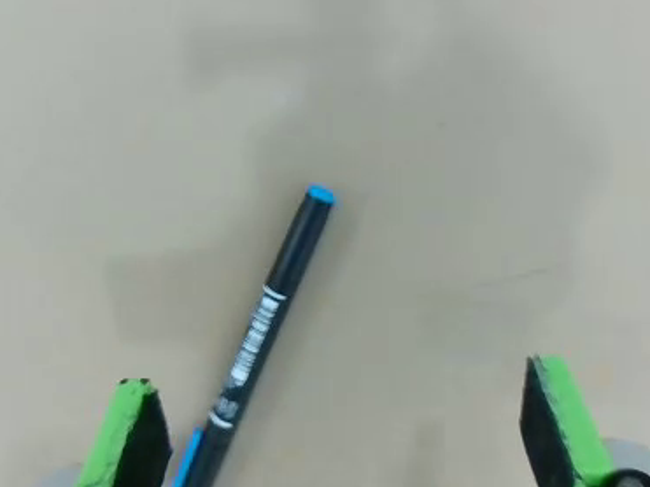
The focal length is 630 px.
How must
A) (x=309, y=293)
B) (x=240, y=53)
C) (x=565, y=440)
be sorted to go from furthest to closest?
(x=309, y=293) → (x=240, y=53) → (x=565, y=440)

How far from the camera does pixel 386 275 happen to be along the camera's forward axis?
21.1 centimetres

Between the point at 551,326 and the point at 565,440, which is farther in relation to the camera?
the point at 551,326

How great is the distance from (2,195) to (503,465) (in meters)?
0.214

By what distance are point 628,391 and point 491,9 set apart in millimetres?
159

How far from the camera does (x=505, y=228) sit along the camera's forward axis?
0.685 ft

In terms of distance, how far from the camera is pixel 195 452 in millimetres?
221

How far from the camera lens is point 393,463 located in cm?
23.5

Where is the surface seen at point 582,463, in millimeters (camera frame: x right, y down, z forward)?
(44, 38, 99)

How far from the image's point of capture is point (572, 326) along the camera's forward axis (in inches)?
8.75

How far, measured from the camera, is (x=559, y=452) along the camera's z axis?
0.107 metres

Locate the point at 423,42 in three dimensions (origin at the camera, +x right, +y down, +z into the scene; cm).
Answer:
(3.0, -6.2, 18.9)

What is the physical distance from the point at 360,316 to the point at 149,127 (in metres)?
0.093

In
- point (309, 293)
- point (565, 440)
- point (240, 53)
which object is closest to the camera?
point (565, 440)

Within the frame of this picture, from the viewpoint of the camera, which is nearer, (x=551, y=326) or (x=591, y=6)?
(x=591, y=6)

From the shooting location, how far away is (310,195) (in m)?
0.192

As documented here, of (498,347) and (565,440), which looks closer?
(565,440)

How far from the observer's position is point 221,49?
186 millimetres

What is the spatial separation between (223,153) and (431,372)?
106 mm

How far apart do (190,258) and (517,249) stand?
11.1 cm

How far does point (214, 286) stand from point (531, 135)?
116 mm

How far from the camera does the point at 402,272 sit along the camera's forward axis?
0.211 metres

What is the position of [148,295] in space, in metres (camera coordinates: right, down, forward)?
(-0.059, 0.017, 0.207)
